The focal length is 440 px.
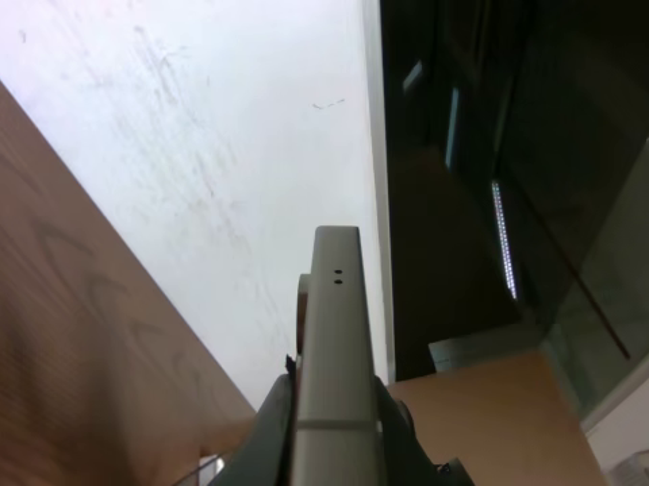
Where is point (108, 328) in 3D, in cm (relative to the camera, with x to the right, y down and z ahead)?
(-25.5, 10.2, 53.1)

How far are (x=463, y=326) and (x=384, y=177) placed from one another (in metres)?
0.90

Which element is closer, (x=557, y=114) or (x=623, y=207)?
(x=557, y=114)

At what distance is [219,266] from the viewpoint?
695 mm

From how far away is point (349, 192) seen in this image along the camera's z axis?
62.3 centimetres

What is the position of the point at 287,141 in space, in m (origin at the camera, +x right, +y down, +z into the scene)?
(-0.045, -0.125, 0.541)

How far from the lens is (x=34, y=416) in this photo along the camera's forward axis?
1.249 feet

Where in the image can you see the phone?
(338, 339)

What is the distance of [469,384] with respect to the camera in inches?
42.90

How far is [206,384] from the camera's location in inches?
32.72

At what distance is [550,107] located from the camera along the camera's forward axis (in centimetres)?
105.2

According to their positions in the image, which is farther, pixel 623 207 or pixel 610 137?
pixel 623 207

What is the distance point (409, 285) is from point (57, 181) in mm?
912

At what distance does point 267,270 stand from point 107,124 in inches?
12.87

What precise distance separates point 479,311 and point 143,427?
1.06 meters

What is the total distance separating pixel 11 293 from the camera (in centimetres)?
38.5

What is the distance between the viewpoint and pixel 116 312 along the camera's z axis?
0.56 m

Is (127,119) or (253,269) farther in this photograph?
(253,269)
